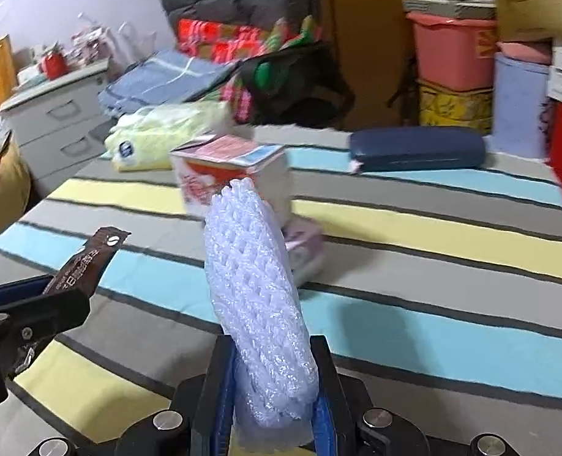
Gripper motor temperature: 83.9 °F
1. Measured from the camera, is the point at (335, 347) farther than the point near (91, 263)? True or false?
True
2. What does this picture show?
A gripper holds a bubble-wrapped object over a striped surface, with a box, a soft packet, a dark case and household clutter beyond.
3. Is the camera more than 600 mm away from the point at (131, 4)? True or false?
True
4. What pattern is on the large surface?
It has wide stripes of blue, yellow and grey separated by dark lines.
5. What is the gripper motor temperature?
The gripper motor temperature is 83.9 °F.
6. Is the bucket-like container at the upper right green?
No, it's pinkish red.
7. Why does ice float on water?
Ice floats because it is less dense than liquid water.
